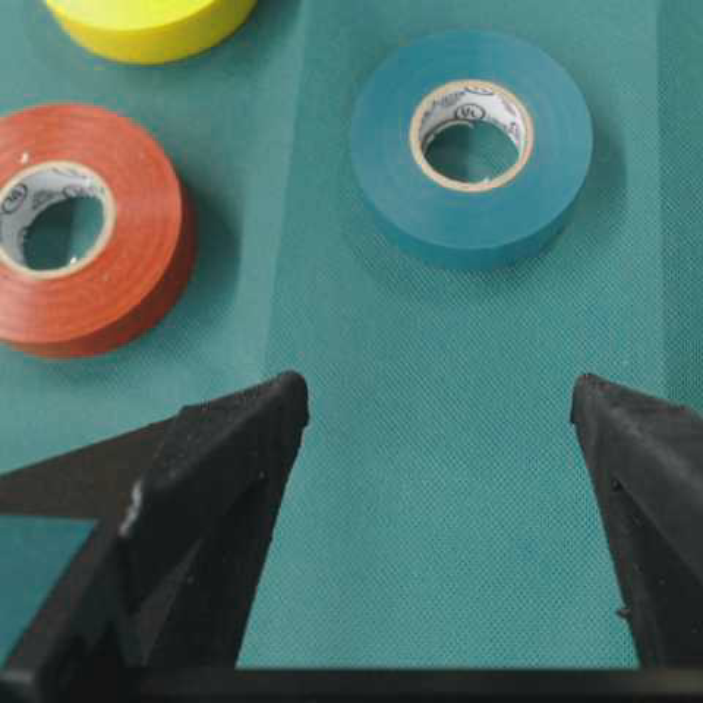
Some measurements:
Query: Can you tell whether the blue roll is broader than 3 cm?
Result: Yes
